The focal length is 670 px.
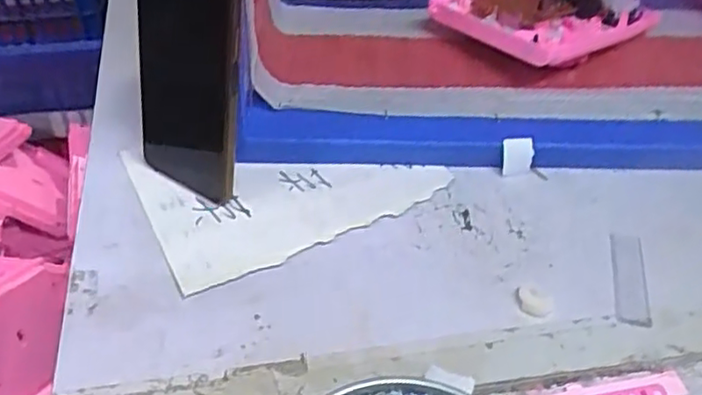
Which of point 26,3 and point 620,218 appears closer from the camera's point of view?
point 620,218

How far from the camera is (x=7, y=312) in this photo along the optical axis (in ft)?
2.236

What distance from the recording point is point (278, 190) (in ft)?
1.531

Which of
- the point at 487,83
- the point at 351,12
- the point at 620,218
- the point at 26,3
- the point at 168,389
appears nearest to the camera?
the point at 168,389

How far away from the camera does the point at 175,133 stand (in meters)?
0.531

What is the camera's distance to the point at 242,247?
42.1 centimetres

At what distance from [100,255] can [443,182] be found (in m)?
0.235

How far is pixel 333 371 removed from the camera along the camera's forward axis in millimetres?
361

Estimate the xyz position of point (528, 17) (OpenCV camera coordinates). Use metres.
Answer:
(0.152, -0.153, 0.570)

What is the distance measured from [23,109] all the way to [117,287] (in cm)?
85.6

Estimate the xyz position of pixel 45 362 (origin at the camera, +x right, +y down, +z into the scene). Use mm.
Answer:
(-326, 176, 710)

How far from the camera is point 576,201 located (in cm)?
46.8

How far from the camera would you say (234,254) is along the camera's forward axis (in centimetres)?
41.7

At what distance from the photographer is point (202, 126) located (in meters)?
0.516

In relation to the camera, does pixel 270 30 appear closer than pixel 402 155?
No

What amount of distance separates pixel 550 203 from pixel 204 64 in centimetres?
26.5

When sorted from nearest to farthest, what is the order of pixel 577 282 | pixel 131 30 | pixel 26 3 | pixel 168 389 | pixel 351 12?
pixel 168 389, pixel 577 282, pixel 351 12, pixel 131 30, pixel 26 3

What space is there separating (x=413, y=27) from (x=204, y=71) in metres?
0.198

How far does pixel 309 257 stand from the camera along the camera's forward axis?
1.376 feet

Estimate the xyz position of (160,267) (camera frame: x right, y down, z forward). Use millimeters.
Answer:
(-117, 43, 410)

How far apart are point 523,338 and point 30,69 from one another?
0.954 meters

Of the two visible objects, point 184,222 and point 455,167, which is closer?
point 184,222

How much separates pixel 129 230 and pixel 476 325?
8.97 inches
